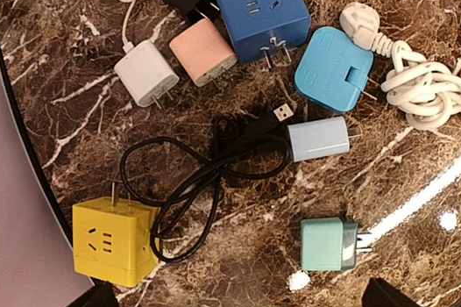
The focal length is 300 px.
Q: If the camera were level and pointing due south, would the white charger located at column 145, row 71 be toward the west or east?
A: East.
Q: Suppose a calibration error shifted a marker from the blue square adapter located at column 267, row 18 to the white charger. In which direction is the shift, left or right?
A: Left.
